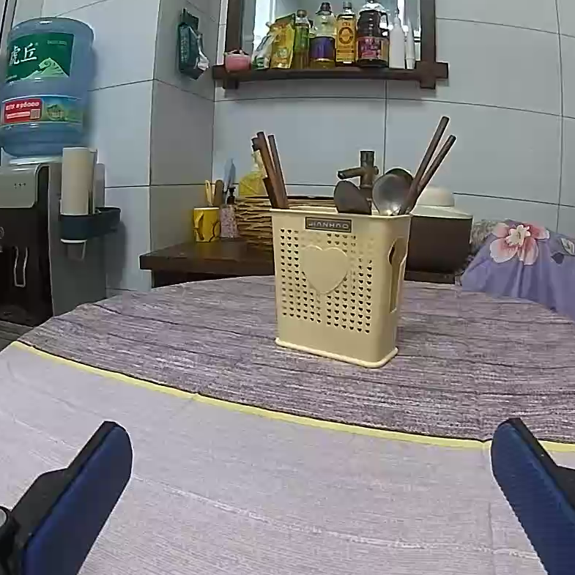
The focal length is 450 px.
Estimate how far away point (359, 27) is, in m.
1.220
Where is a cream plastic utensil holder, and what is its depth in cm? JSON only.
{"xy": [336, 264], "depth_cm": 45.3}
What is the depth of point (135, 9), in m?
1.036
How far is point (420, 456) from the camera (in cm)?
30.1
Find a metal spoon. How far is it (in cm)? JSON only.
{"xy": [389, 194], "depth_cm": 44.5}
